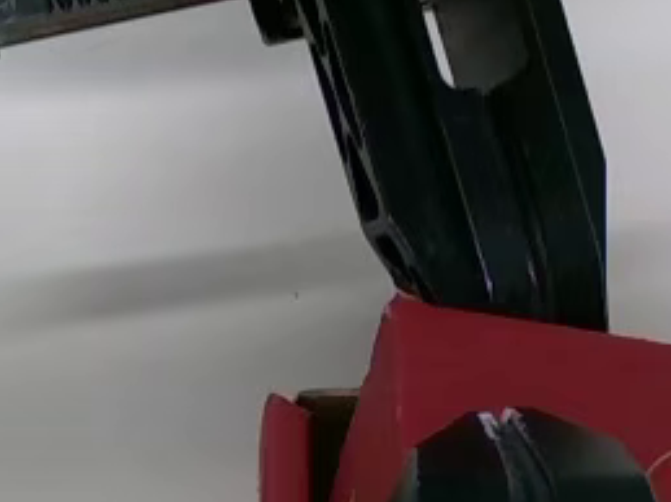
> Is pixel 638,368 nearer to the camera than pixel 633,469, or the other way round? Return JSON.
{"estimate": "pixel 633,469"}
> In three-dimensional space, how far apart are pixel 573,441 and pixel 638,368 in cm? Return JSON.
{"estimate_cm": 4.2}
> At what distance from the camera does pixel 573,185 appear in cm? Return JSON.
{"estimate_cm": 13.6}
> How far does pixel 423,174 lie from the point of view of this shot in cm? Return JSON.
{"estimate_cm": 13.2}
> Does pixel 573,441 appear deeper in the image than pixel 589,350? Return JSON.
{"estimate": false}
